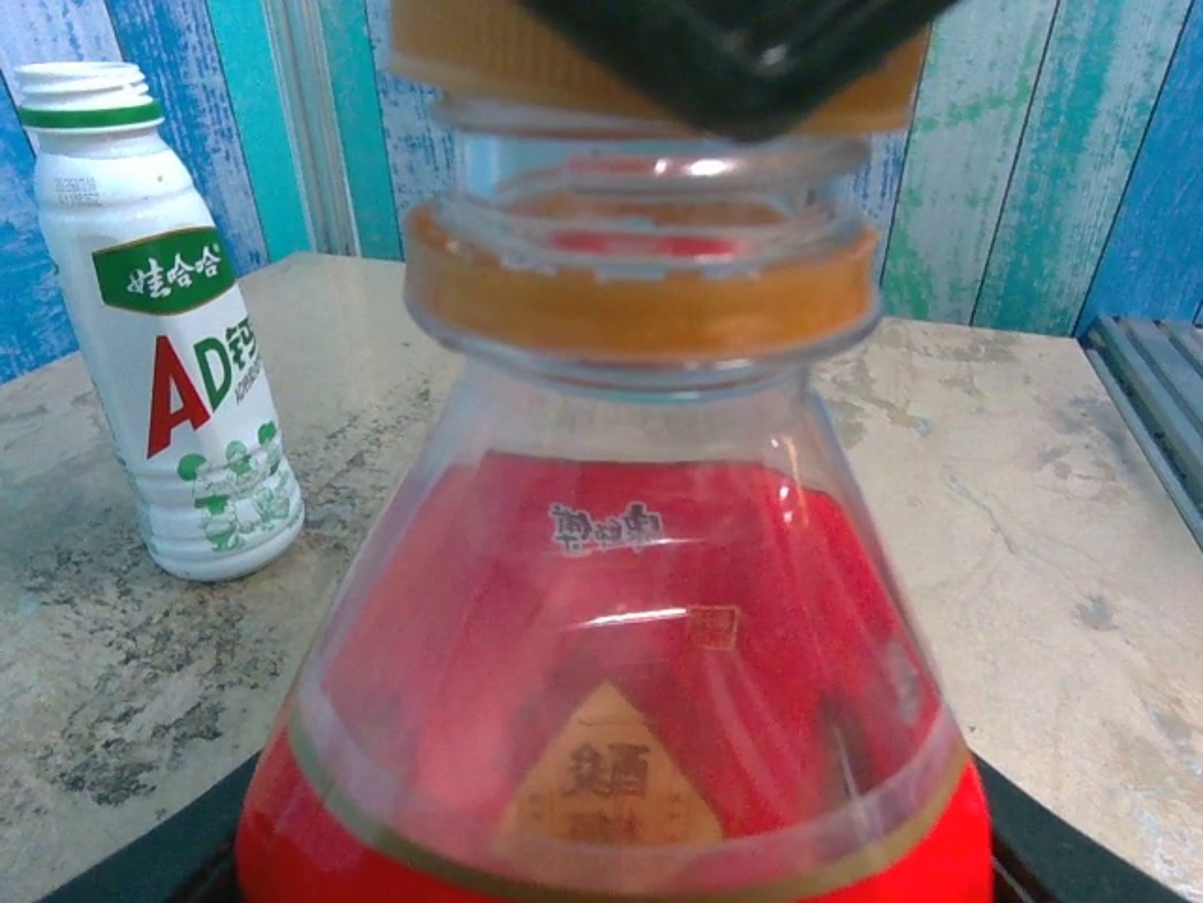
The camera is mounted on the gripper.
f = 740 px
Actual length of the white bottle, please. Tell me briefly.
around 7.8in
